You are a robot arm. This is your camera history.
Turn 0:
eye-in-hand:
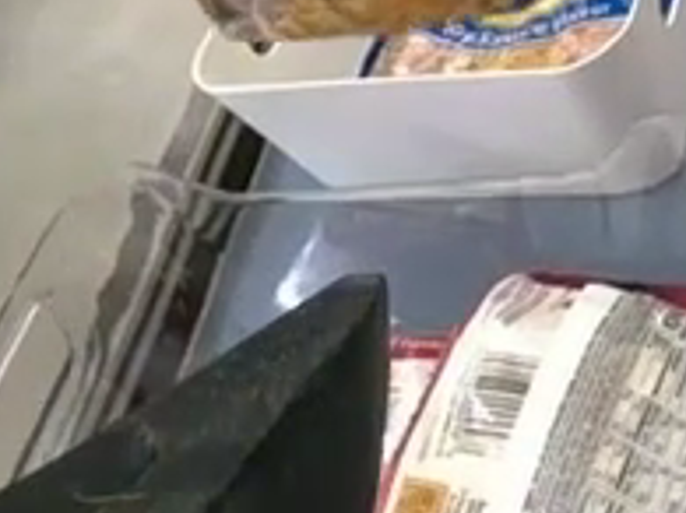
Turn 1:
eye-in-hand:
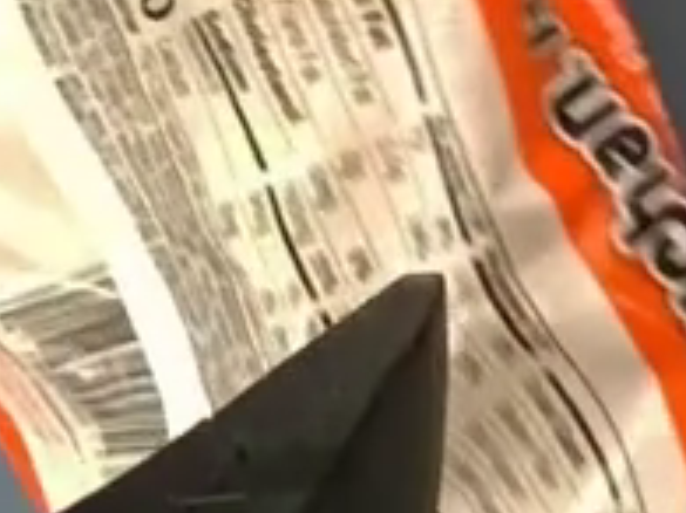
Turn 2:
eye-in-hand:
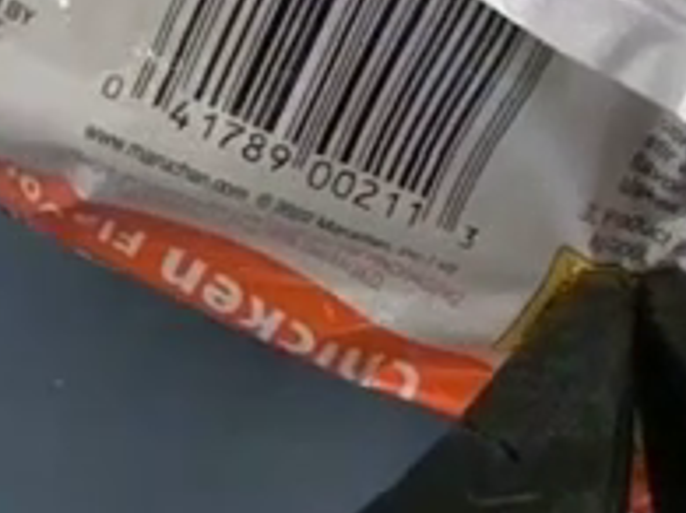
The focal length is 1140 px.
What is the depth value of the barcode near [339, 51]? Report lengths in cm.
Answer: 9.4
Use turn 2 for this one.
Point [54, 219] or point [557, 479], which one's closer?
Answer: point [557, 479]
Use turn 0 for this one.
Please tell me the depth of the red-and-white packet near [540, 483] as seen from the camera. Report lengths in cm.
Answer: 30.1
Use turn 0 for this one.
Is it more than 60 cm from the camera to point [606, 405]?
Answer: no
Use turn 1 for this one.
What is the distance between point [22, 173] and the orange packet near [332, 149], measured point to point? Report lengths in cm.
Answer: 4.2
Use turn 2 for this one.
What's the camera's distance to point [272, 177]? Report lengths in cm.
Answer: 9.9
